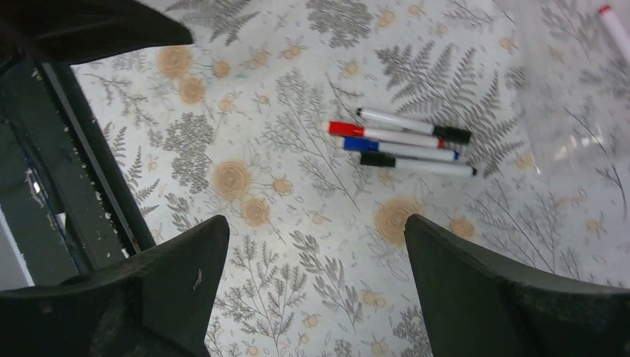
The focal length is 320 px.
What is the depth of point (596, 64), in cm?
27.6
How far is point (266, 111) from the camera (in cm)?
32.6
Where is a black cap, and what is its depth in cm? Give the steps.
Position in the image: (373, 159)
Endpoints: (360, 158), (395, 160)
Span in the image = √((395 - 360)² + (160 - 158)²) = 35 px
Real span ≈ 3.2 cm
Distance = focal length · real span / span in the image = 320 · 3.2 / 35 = 29.3 cm
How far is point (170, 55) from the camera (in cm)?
34.7
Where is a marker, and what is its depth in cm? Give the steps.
Position in the image: (455, 135)
Endpoints: (355, 113), (469, 138)
Span in the image = √((469 - 355)² + (138 - 113)²) = 117 px
Real span ≈ 10.4 cm
Distance = focal length · real span / span in the image = 320 · 10.4 / 117 = 28.4 cm
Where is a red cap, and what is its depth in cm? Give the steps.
Position in the image: (342, 129)
Endpoints: (328, 127), (363, 132)
Span in the image = √((363 - 328)² + (132 - 127)²) = 35 px
Real span ≈ 3.2 cm
Distance = focal length · real span / span in the image = 320 · 3.2 / 35 = 29.3 cm
